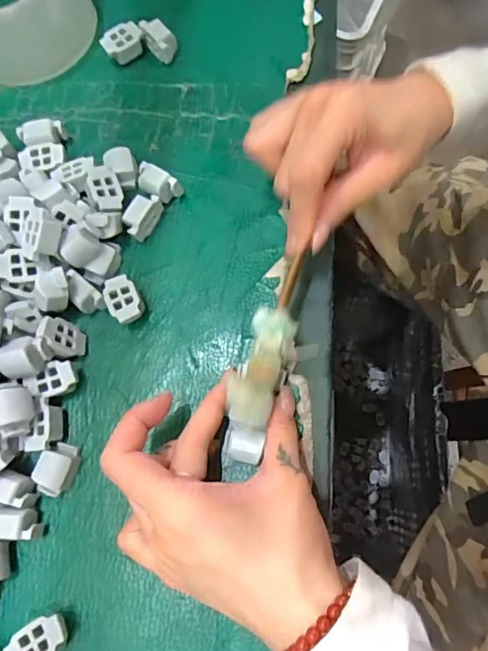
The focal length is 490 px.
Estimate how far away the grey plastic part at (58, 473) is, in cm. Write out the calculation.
Edges: (65, 443), (44, 495)
Real size: about 3.0 cm
Size in pixels = sqrt((65 - 44)^2 + (495 - 443)^2) = 56 px
Depth = focal length * real size / size in pixels = 490 * 3.0 / 56 = 26.2 cm
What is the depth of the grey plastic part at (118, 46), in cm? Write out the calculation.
Edges: (105, 52), (141, 31)
Real size: about 2.8 cm
Size in pixels = sqrt((141 - 105)^2 + (52 - 31)^2) = 42 px
Depth = focal length * real size / size in pixels = 490 * 2.8 / 42 = 32.7 cm
